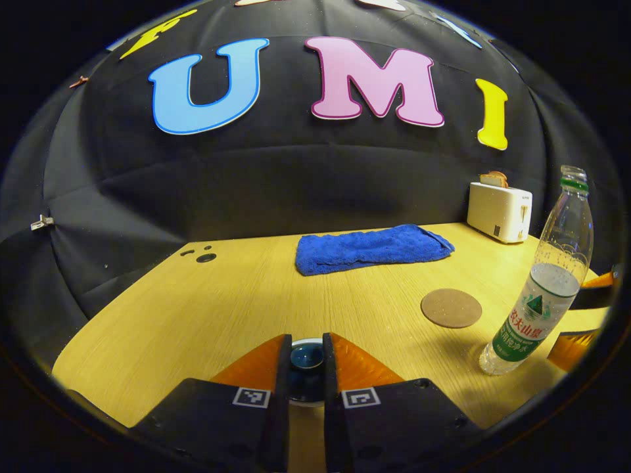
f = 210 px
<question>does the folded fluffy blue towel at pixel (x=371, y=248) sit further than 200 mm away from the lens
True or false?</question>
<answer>True</answer>
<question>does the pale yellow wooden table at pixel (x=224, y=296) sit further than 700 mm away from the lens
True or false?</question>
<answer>False</answer>
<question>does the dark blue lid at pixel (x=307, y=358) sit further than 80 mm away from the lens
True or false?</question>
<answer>True</answer>
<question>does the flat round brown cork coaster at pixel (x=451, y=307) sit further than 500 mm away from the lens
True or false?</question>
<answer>False</answer>
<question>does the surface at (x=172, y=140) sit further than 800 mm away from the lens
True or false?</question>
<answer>False</answer>
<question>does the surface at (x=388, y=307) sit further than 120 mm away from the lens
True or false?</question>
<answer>True</answer>
